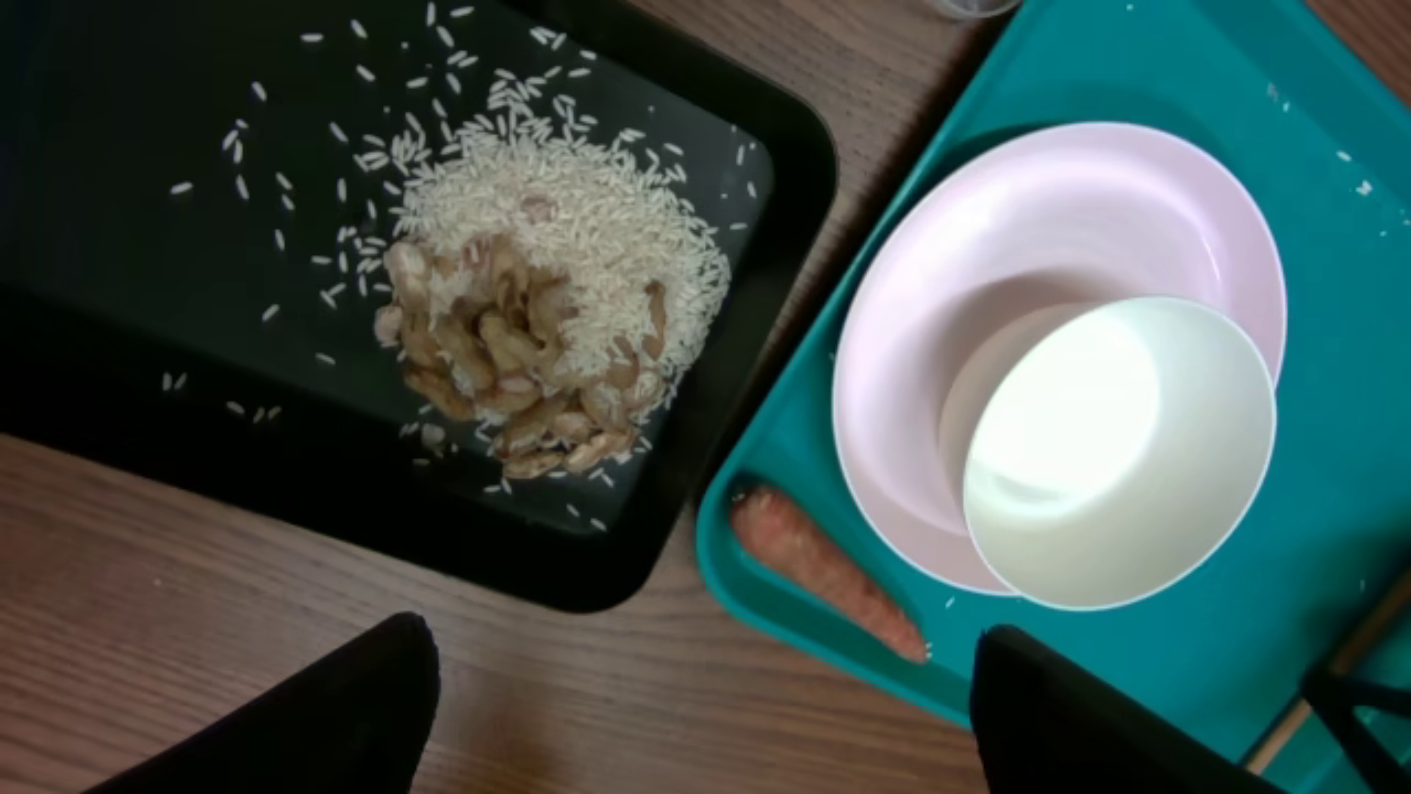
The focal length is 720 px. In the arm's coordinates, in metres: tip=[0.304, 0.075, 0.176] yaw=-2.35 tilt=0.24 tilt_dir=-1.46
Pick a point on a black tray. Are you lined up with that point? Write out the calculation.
Black tray: at (144, 274)
Going straight down, the gripper lands at: (632, 370)
Offset right in the image: about -0.160 m
Offset up in the image: about 0.033 m
Image right, in the arm's axes = (cos(yaw), sin(yaw)) = (cos(-2.35), sin(-2.35)) = (-0.703, -0.711)
Image up, in the arm's axes = (-sin(yaw), cos(yaw)) = (0.711, -0.703)
Move = offset right * image right + offset up * image up = -0.160 * (-0.703, -0.711) + 0.033 * (0.711, -0.703) = (0.136, 0.091) m
Goal = tip + move = (0.304, 0.075) + (0.136, 0.091) = (0.440, 0.166) m
Distance to move = sqrt(0.136^2 + 0.091^2) = 0.164 m
Lined up (within 0.02 m)? 0.164 >= 0.02, so no
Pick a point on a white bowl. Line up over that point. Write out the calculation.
White bowl: at (1125, 431)
Going straight down, the gripper lands at: (632, 370)
Offset right in the image: about 0.202 m
Offset up in the image: about -0.031 m
Image right, in the arm's axes = (cos(yaw), sin(yaw)) = (cos(-2.35), sin(-2.35)) = (-0.703, -0.711)
Image up, in the arm's axes = (-sin(yaw), cos(yaw)) = (0.711, -0.703)
Move = offset right * image right + offset up * image up = 0.202 * (-0.703, -0.711) + (-0.031) * (0.711, -0.703) = (-0.164, -0.122) m
Goal = tip + move = (0.304, 0.075) + (-0.164, -0.122) = (0.140, -0.047) m
Distance to move = sqrt((-0.164)^2 + (-0.122)^2) = 0.204 m
Already lined up (within 0.02 m)? 0.204 >= 0.02, so no
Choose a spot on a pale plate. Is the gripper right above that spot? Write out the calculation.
Pale plate: at (1094, 212)
Going straight down, the gripper lands at: (632, 370)
Offset right in the image: about 0.174 m
Offset up in the image: about 0.055 m
Image right, in the arm's axes = (cos(yaw), sin(yaw)) = (cos(-2.35), sin(-2.35)) = (-0.703, -0.711)
Image up, in the arm's axes = (-sin(yaw), cos(yaw)) = (0.711, -0.703)
Move = offset right * image right + offset up * image up = 0.174 * (-0.703, -0.711) + 0.055 * (0.711, -0.703) = (-0.083, -0.162) m
Goal = tip + move = (0.304, 0.075) + (-0.083, -0.162) = (0.221, -0.087) m
Distance to move = sqrt((-0.083)^2 + (-0.162)^2) = 0.182 m
Lined up (within 0.02 m)? 0.182 >= 0.02, so no
